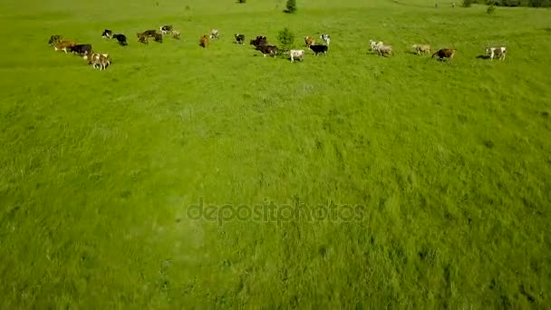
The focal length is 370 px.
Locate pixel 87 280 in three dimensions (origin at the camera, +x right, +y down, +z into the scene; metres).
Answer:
(-7.33, 4.89, 14.52)

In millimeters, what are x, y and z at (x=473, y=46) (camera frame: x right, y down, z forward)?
(19819, -10839, 37312)

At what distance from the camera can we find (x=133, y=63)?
34.6m

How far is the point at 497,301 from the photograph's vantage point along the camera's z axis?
13.9 meters

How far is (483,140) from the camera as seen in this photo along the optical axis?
21.7m

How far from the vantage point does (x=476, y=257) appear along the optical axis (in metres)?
15.3

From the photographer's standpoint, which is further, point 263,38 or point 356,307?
point 263,38

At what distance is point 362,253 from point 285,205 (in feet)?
14.0

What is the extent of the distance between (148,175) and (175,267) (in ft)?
19.0

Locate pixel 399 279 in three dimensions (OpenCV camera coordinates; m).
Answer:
(4.87, 4.91, 14.69)

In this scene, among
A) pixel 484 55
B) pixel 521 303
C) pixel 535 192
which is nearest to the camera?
pixel 521 303

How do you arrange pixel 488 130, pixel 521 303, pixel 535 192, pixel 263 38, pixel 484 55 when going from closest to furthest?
pixel 521 303 < pixel 535 192 < pixel 488 130 < pixel 484 55 < pixel 263 38

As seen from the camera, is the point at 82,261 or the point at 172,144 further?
the point at 172,144

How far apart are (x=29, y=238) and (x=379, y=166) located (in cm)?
1680

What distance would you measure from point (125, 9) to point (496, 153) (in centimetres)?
6603

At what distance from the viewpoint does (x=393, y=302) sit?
14.0 meters

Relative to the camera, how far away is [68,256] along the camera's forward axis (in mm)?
15203

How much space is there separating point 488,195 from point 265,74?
19362 millimetres

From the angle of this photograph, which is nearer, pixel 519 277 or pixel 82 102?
pixel 519 277

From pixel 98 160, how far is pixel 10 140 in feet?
19.1

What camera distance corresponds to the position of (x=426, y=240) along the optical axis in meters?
16.1

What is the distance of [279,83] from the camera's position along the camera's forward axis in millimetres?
29250

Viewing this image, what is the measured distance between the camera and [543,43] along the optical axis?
37188mm
